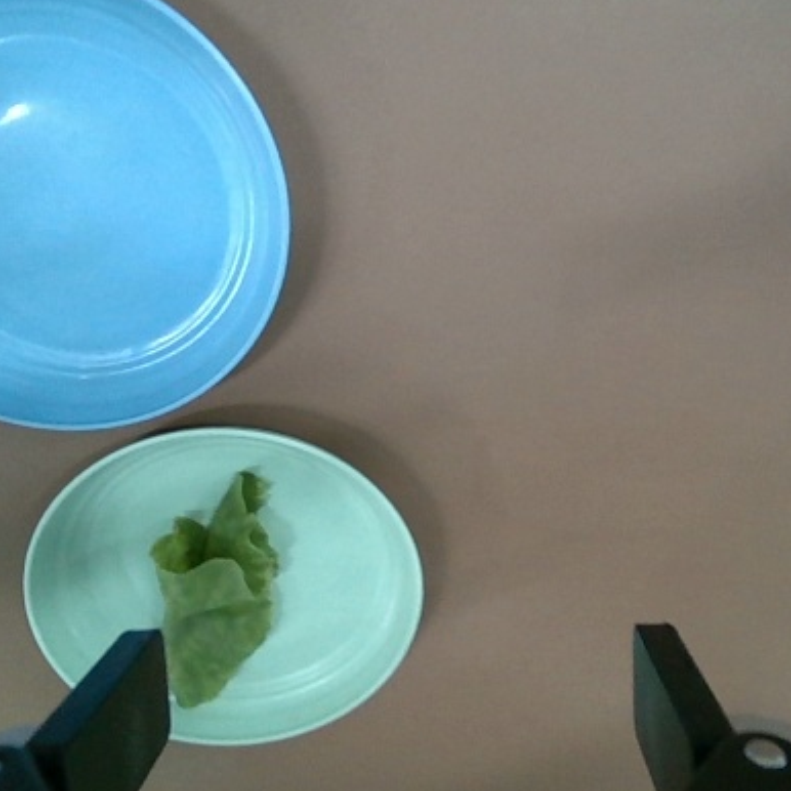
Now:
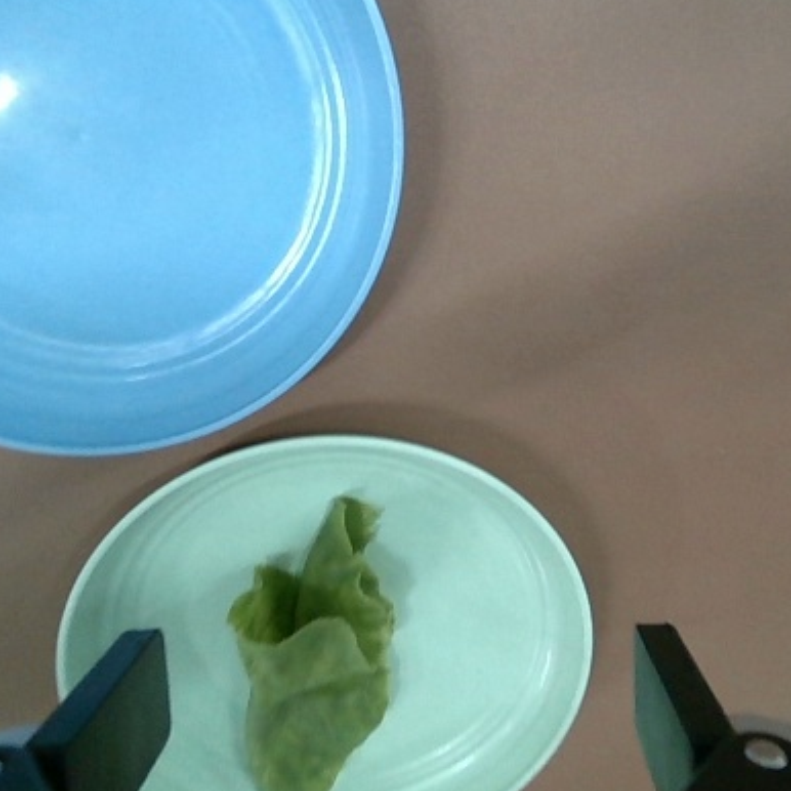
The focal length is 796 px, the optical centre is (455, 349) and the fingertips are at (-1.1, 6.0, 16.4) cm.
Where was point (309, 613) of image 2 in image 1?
[212, 554]
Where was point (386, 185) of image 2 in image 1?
[276, 256]
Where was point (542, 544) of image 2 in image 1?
[390, 522]
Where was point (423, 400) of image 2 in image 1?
[307, 407]
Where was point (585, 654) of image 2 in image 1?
[416, 606]
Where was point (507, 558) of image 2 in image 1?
[366, 528]
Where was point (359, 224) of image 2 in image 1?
[259, 280]
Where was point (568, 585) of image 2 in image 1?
[408, 554]
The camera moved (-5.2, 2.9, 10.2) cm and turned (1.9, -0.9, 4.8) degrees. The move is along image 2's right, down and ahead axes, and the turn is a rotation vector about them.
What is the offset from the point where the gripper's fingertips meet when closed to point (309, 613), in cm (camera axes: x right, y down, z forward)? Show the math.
Match in image 1: (212, 554)
Lens distortion: small
With the camera's turn undone = (212, 554) rotated by (-1.9, 0.9, -4.8) degrees = (243, 601)
Disparity in x = 243 − 309 = -66 px
Pixels from centre = 243 − 455 = -212 px
Depth = (focal length × move right − pixels from centre × move ahead) ÷ disparity = (796 × (-5.2) − (-212) × 10.2) ÷ (-66) = (-4139.2 − (-2162.4)) ÷ (-66) = -1976.8 ÷ (-66) = 30.0 cm
Right of the camera = (x − centre x) × depth ÷ focal length = (309 − 455) × 30.0 ÷ 796 = -5.5 cm
Down from the camera = (y − centre y) × depth ÷ focal length = (613 − 349) × 30.0 ÷ 796 = 9.9 cm
From the fingertips = (right, down, depth) − fingertips = (-5.5, 9.9, 30.0) − (-1.1, 6.0, 16.4) = (-4.4, 3.9, 13.6) cm
Would the fingertips close on that exact spot? no
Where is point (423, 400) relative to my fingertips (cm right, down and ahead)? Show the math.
Match in image 1: (307, 407)
Lens distortion: small
With the camera's turn undone = (307, 407) rotated by (-1.9, 0.9, -4.8) degrees = (326, 445)
Disparity in x = 326 − 423 = -97 px
Pixels from centre = 326 − 455 = -129 px
Depth = (focal length × move right − pixels from centre × move ahead) ÷ disparity = (796 × (-5.2) − (-129) × 10.2) ÷ (-97) = (-4139.2 − (-1315.8)) ÷ (-97) = -2823.4 ÷ (-97) = 29.1 cm
Right of the camera = (x − centre x) × depth ÷ focal length = (423 − 455) × 29.1 ÷ 796 = -1.2 cm
Down from the camera = (y − centre y) × depth ÷ focal length = (400 − 349) × 29.1 ÷ 796 = 1.9 cm
From the fingertips = (right, down, depth) − fingertips = (-1.2, 1.9, 29.1) − (-1.1, 6.0, 16.4) = (-0.1, -4.1, 12.7) cm
Would the fingertips close on that exact spot? no
